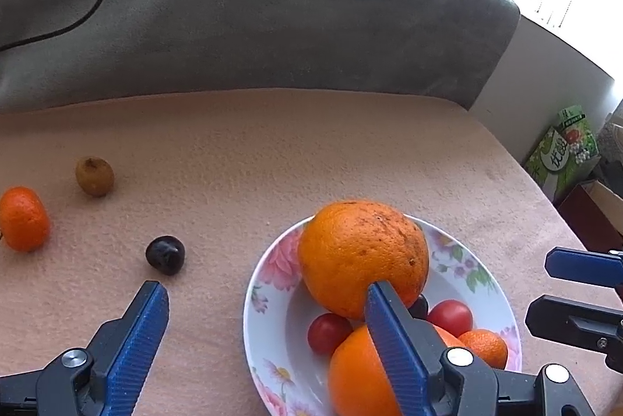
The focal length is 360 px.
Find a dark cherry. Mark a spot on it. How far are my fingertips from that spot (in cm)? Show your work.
Where the fingertips would meet: at (266, 286), depth ≈ 13.1 cm
Dark cherry: at (165, 254), depth ≈ 20.4 cm
Ahead = object depth - fingertip depth = 20.4 - 13.1 = 7.3 cm
Right of the fingertips ≈ -6.0 cm
Down from the fingertips ≈ 0.2 cm
Total distance = sqrt(ahead^2 + right^2 + down^2) = sqrt(7.3^2 + (-6.0)^2 + 0.2^2) = 9.5 cm
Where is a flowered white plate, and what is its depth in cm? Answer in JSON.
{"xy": [274, 348], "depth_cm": 17.0}
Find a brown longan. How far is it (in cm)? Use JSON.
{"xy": [95, 175], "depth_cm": 22.8}
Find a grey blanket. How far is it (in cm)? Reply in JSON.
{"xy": [216, 9], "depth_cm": 26.1}
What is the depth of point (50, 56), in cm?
23.9
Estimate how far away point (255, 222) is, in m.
0.26
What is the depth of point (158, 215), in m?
0.24
